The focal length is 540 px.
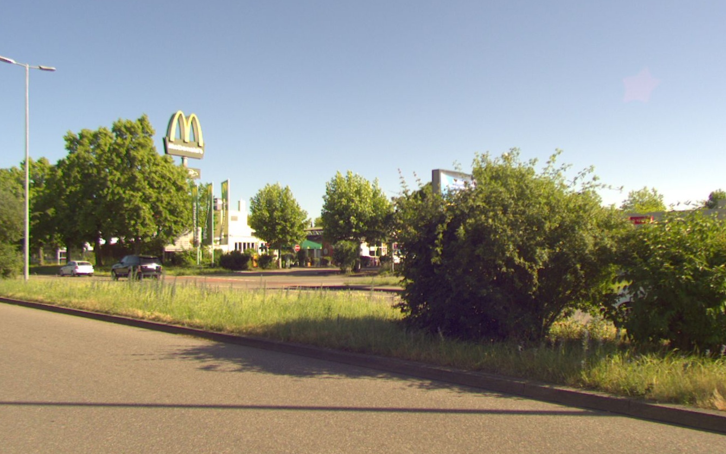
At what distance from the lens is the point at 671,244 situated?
5.80m

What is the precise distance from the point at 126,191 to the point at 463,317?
5564cm

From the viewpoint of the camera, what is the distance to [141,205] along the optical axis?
55.3 metres

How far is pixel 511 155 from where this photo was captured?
23.0ft

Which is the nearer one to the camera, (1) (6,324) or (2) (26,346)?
(2) (26,346)

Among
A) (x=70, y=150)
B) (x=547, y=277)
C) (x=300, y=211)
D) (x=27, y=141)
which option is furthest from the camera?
(x=70, y=150)

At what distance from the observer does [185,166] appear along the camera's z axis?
72274mm

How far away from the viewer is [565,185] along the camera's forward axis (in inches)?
266

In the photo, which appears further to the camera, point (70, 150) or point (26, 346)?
point (70, 150)

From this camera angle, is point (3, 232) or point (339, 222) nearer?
point (3, 232)

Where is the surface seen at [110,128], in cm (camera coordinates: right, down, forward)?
(-2696, -1019, 5902)

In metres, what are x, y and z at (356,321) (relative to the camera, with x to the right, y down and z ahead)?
(-0.09, 1.47, 8.68)

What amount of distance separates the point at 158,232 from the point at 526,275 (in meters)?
58.1

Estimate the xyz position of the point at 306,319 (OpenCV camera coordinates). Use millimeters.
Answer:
(-920, 1474, 8863)

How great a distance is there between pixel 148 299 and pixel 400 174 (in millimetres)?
8174

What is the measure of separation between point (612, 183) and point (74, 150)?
69.9 m

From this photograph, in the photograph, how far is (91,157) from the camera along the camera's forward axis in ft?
205

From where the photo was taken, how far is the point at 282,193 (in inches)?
2073

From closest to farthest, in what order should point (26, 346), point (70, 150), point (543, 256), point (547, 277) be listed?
point (543, 256)
point (547, 277)
point (26, 346)
point (70, 150)

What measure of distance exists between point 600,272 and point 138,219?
5389cm

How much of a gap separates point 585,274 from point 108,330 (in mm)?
8826

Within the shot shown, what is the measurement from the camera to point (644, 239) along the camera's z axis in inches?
241

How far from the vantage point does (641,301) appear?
20.2 feet
